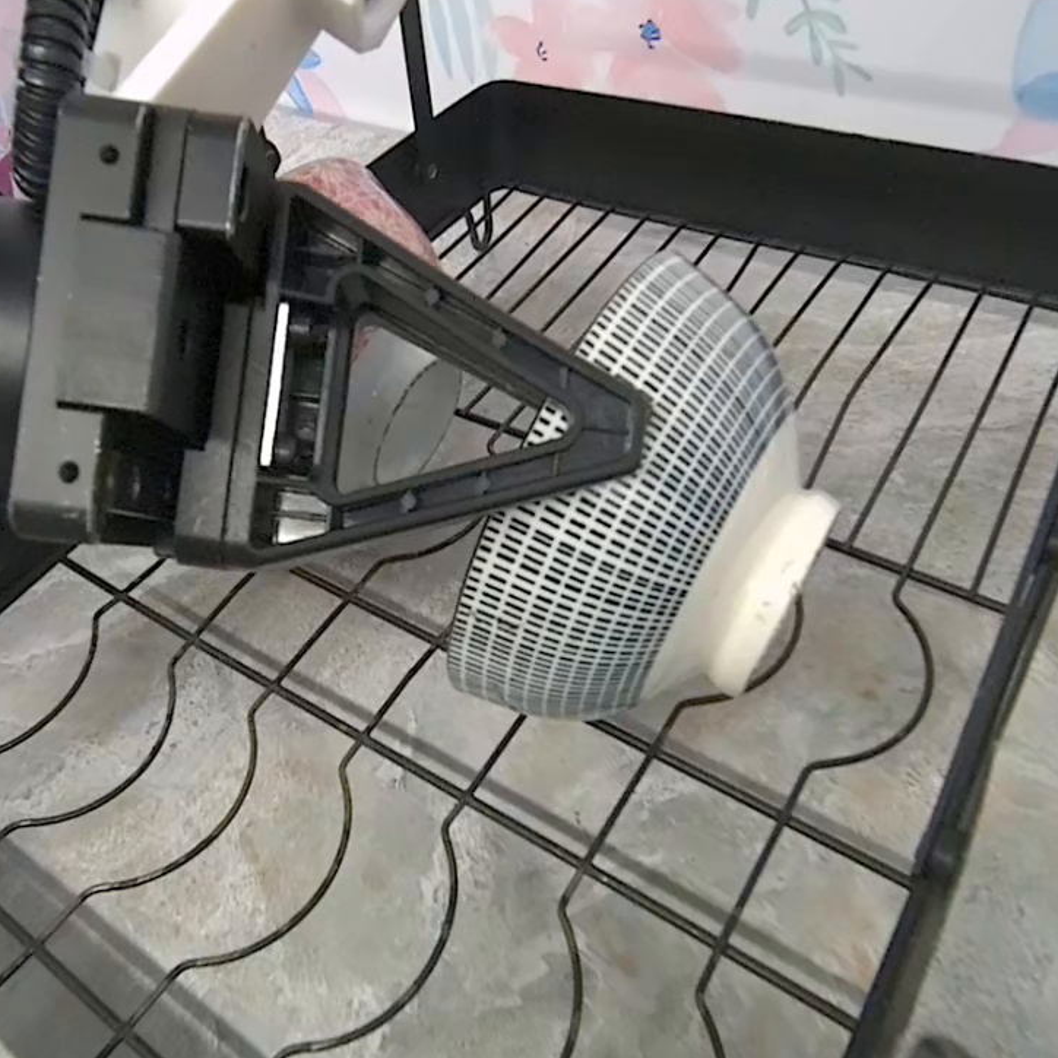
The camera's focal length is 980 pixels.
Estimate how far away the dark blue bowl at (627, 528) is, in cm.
20.8
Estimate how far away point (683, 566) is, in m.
0.205
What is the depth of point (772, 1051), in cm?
23.3
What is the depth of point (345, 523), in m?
0.185
